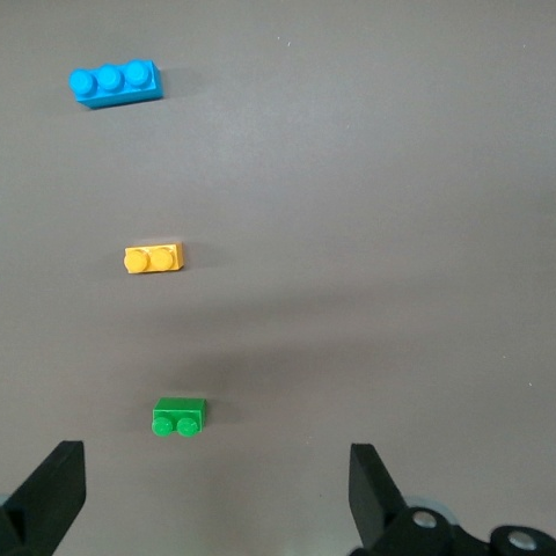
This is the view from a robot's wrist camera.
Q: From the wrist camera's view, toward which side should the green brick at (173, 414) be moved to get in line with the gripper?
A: Right
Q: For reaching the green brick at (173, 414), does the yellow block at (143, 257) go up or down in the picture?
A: Down
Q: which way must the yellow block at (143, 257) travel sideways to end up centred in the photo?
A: Right
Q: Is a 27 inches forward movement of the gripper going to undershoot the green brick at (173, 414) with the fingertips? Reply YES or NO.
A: NO
